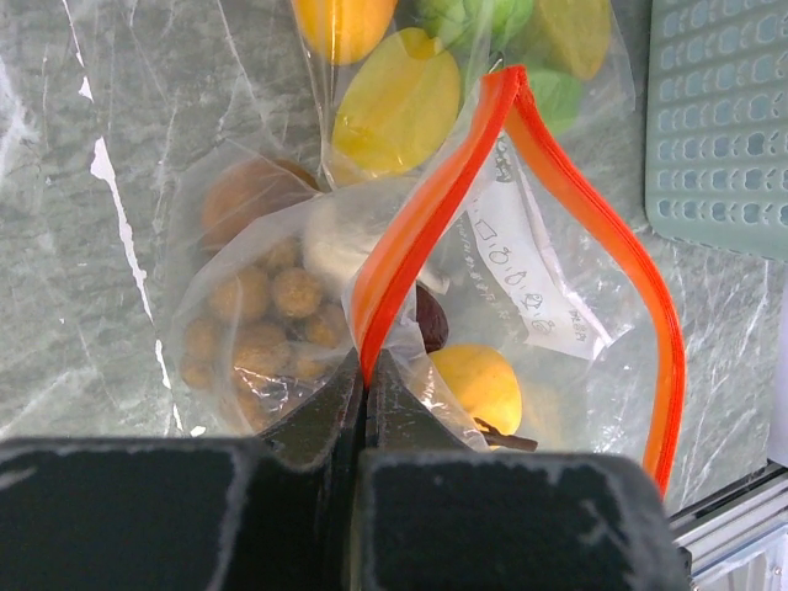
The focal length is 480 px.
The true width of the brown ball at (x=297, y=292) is 2.4cm.
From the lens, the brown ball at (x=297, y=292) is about 23.5cm away.
